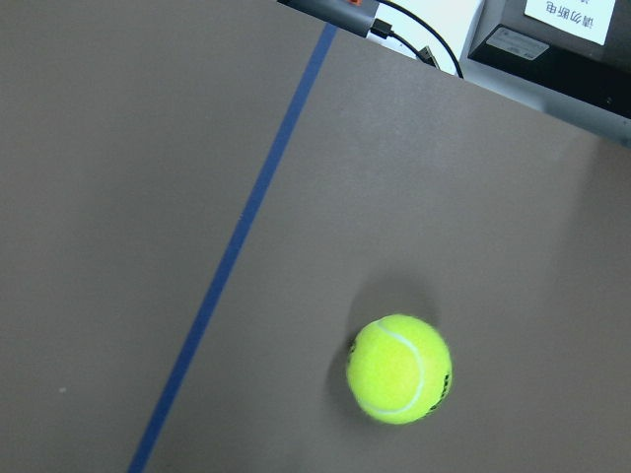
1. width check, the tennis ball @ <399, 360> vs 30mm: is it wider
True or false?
True.
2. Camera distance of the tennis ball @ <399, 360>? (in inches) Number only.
11.4
